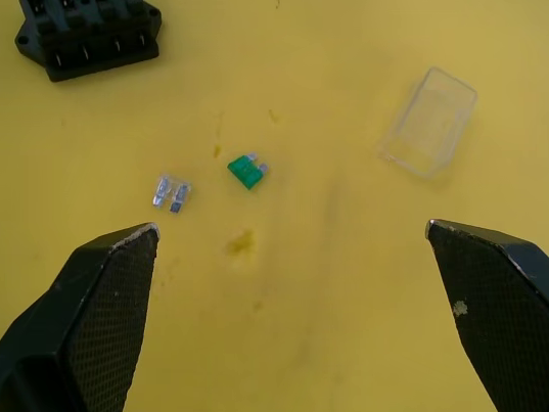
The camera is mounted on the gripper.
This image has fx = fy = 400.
Which of point (184, 184) or point (113, 374) is the shorter distance from the camera?
A) point (113, 374)
B) point (184, 184)
A) point (113, 374)
From the camera, how far is point (111, 76)?
A) 40.1 cm
B) 22.9 cm
B) 22.9 cm
how far between point (113, 374) and point (184, 184)
A) 8.4 cm
B) 14.9 cm
B) 14.9 cm
Which object lies further away from the lens, point (493, 385) or point (231, 143)?
A) point (231, 143)
B) point (493, 385)
A) point (231, 143)
Which of these is closer to the viewer: point (189, 179) or point (506, 269)?
A) point (506, 269)
B) point (189, 179)
A) point (506, 269)
